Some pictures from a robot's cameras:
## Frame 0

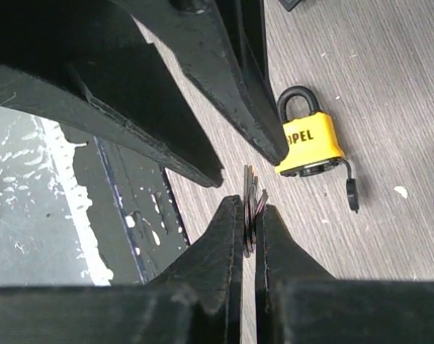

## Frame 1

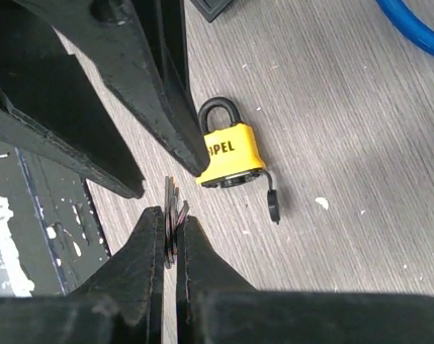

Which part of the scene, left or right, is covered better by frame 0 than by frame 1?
left
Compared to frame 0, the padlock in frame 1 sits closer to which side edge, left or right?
left
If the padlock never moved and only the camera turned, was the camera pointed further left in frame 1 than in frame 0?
no
